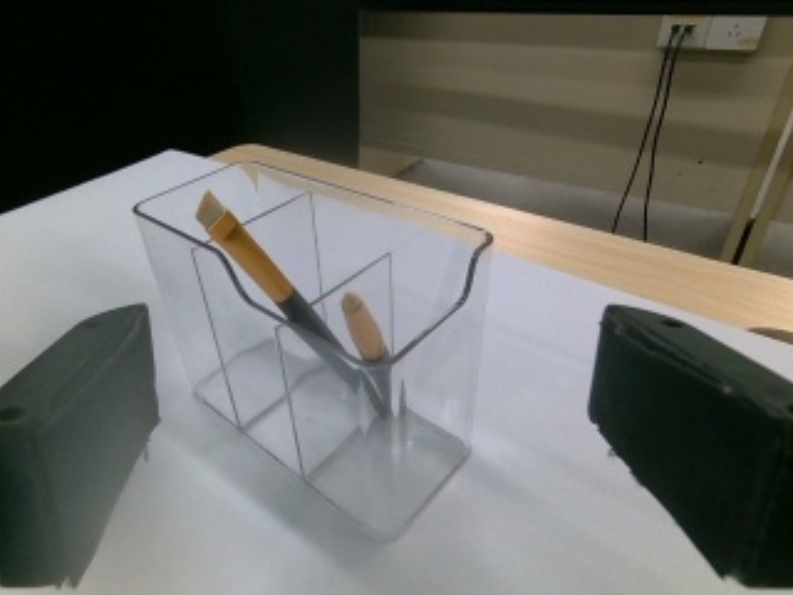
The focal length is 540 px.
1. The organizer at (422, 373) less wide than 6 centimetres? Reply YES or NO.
NO.
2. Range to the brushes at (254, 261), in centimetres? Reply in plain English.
The range from the camera to the brushes at (254, 261) is 13.8 centimetres.
